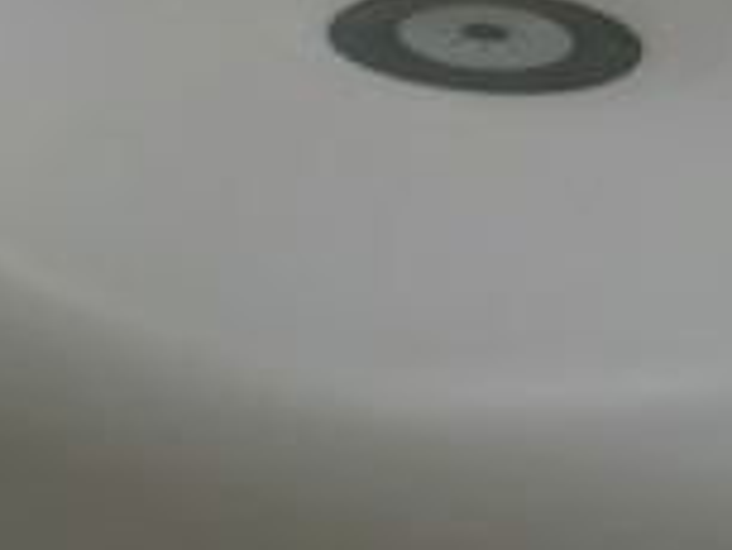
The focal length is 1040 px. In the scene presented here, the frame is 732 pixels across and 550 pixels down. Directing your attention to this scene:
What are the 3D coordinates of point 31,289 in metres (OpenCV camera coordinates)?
(-0.018, 0.001, 0.054)

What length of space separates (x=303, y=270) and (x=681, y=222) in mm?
22

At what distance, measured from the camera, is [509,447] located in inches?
1.98

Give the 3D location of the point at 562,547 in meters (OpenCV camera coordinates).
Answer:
(0.010, 0.013, 0.051)

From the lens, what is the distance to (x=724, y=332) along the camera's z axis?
54 mm

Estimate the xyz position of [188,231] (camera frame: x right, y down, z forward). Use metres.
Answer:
(-0.010, -0.002, 0.058)

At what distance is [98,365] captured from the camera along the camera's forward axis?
52 millimetres

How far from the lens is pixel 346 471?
1.98 inches

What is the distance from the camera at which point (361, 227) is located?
0.195 ft

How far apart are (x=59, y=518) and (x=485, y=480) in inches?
0.93

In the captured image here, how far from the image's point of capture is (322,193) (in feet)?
0.202

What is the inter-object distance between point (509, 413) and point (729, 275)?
0.015 metres

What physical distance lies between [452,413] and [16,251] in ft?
0.082

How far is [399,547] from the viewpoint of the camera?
2.01 inches

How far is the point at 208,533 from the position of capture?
0.173ft

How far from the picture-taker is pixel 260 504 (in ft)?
0.168
